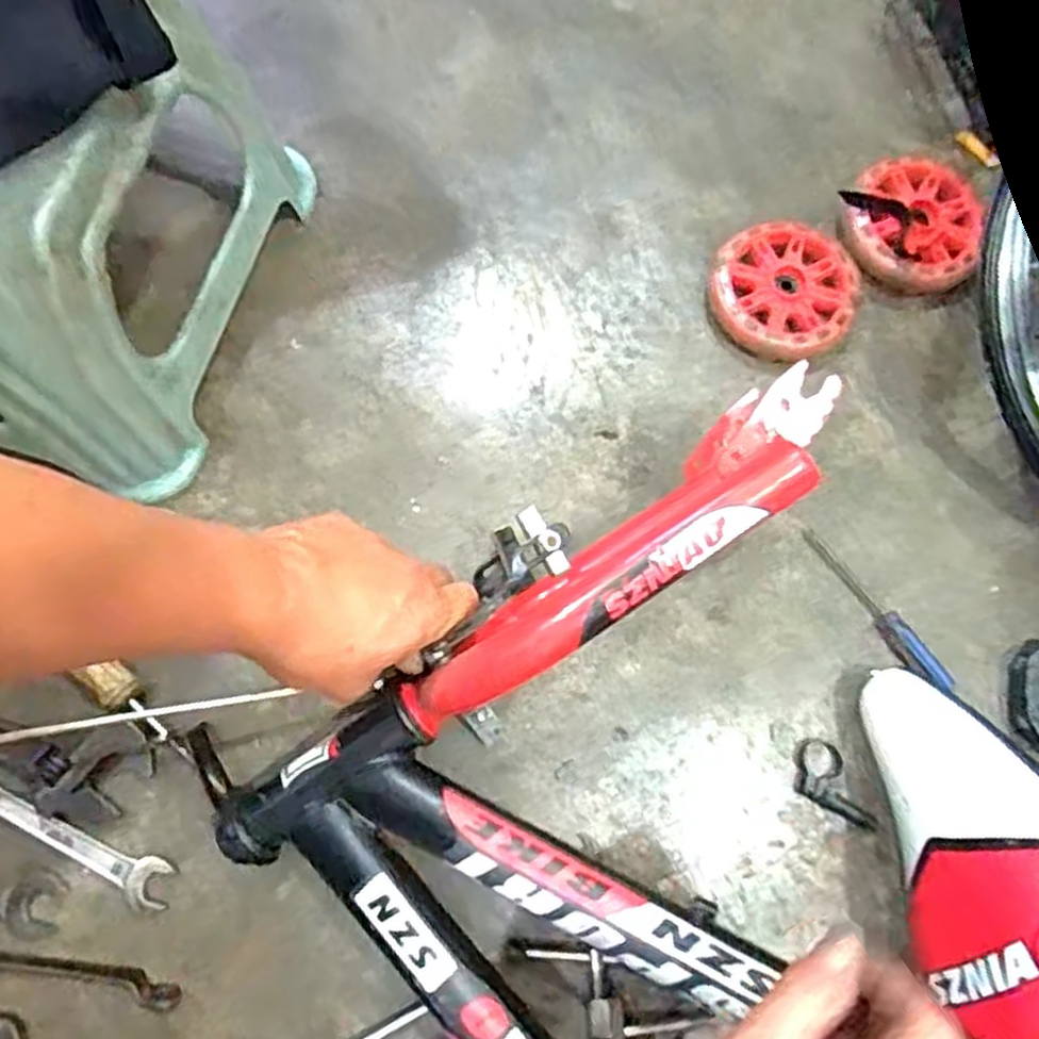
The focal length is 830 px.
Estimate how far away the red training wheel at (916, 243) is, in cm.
58.7
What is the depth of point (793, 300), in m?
0.567
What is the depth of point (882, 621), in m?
0.514
